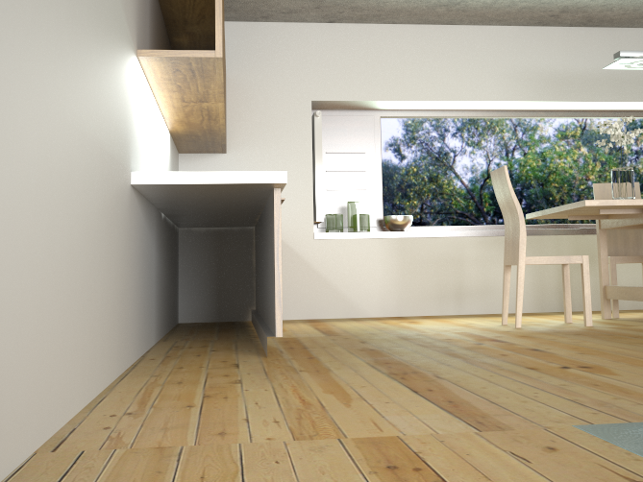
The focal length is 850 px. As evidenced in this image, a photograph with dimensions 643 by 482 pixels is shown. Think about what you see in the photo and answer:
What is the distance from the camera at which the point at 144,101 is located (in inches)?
163

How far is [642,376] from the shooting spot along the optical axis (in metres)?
2.82

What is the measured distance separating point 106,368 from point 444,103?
4.91 m

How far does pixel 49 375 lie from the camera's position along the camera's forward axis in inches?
78.6

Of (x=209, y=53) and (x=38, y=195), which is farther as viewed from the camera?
(x=209, y=53)

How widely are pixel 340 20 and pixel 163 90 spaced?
9.32 feet

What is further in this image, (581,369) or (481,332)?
(481,332)

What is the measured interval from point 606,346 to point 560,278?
3.27 metres

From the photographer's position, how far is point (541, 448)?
5.73 ft

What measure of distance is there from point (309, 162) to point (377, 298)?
123 centimetres

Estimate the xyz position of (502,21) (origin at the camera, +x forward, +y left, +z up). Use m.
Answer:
(7.05, -1.53, 1.86)

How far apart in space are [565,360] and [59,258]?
209cm

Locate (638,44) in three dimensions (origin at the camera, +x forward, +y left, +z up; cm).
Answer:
(730, -278, 172)

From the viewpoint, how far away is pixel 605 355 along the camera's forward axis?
3.52m

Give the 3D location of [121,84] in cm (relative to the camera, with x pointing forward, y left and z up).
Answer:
(325, 77, 60)

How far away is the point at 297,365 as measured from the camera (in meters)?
3.45

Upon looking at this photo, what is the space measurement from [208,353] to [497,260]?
3647mm

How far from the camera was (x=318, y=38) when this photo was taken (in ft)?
23.0

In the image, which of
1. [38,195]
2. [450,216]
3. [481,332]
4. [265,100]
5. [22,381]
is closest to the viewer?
[22,381]

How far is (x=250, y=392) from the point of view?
2.70 meters

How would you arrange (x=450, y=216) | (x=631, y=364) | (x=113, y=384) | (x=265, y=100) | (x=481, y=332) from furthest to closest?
1. (x=450, y=216)
2. (x=265, y=100)
3. (x=481, y=332)
4. (x=631, y=364)
5. (x=113, y=384)

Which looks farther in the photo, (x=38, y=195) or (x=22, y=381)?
(x=38, y=195)

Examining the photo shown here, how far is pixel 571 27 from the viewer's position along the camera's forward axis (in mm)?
7244
